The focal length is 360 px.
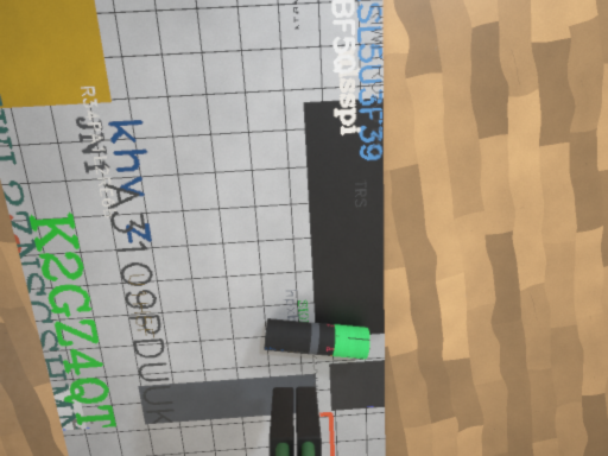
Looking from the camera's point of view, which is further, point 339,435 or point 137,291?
point 339,435

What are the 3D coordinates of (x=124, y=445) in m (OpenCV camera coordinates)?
(-0.137, 0.166, 0.273)

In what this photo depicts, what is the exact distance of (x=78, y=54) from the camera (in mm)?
211

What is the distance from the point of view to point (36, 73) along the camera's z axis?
0.698 feet

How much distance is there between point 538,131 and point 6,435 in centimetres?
43.4

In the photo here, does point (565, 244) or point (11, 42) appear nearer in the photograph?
point (11, 42)

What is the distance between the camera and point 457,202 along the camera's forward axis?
0.241m

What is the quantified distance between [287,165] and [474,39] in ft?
0.447

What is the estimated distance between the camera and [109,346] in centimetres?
25.4

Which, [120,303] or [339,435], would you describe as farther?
[339,435]

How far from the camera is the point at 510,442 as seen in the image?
0.286 meters

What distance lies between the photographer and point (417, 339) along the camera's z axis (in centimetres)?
26.3

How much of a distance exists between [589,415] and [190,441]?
1.024 ft

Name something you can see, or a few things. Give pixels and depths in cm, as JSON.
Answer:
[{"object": "battery", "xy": [317, 339], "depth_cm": 23.6}]

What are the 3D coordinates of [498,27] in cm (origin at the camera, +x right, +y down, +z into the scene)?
(11.7, -12.1, 21.7)

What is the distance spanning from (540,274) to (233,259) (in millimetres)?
216

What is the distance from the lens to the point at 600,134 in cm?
23.4

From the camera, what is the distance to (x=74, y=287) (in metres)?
0.243
